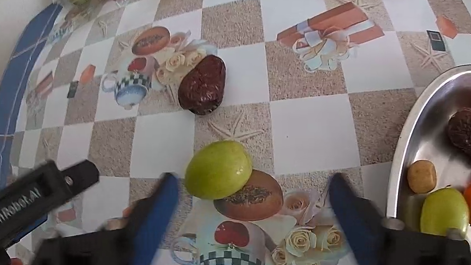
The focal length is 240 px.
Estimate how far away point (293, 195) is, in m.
0.16
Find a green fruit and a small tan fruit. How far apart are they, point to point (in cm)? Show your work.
Green fruit: pixel (219, 169), depth ≈ 14.9 cm
Small tan fruit: pixel (422, 173), depth ≈ 13.0 cm
Difference across the image ≈ 13.8 cm
Depth difference = 14.9 − 13.0 = 1.9 cm
Distance = √(difference across the image² + depth difference²) = √(13.8² + 1.9²) = 13.9 cm
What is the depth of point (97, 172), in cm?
13.7
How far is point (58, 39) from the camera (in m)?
0.32
